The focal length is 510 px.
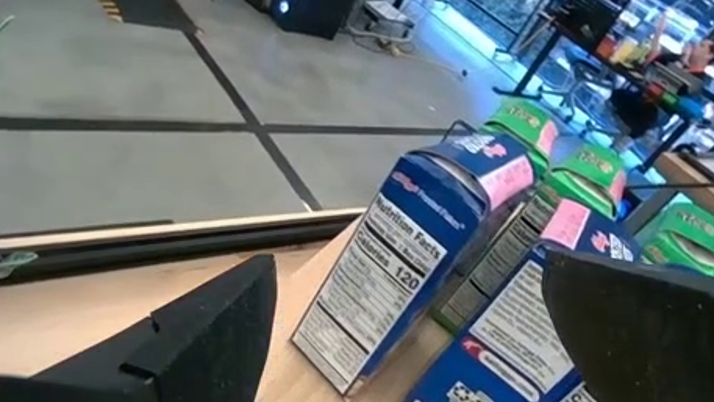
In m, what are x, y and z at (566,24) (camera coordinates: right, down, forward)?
(1.240, -1.046, 2.943)

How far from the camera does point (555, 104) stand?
337.2 cm

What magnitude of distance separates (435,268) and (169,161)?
1495mm

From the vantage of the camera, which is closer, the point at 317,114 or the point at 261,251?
the point at 261,251

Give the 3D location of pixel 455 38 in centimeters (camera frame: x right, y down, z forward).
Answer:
(70.8, -117.1, 360.3)

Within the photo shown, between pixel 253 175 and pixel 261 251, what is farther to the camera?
pixel 253 175

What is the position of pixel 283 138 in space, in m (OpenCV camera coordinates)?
(-0.274, -0.234, 1.890)

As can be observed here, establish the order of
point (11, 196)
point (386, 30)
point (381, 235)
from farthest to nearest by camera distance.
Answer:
point (386, 30) > point (11, 196) > point (381, 235)

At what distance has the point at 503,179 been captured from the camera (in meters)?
0.205

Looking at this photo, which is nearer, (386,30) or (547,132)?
(547,132)

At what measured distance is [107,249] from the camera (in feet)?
1.290

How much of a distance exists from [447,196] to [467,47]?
11.966ft

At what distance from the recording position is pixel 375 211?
0.686 feet

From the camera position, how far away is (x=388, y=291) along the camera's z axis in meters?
0.216

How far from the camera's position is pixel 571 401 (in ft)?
0.639

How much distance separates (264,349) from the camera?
9.7 cm

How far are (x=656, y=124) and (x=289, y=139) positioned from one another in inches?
91.97

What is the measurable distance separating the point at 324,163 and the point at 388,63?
4.494ft

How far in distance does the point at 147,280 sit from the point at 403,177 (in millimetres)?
283

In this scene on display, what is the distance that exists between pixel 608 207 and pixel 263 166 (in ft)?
5.177

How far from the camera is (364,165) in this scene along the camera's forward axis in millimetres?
2014

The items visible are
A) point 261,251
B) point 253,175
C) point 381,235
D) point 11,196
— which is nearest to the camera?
point 381,235

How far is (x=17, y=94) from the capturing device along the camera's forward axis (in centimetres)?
150.4
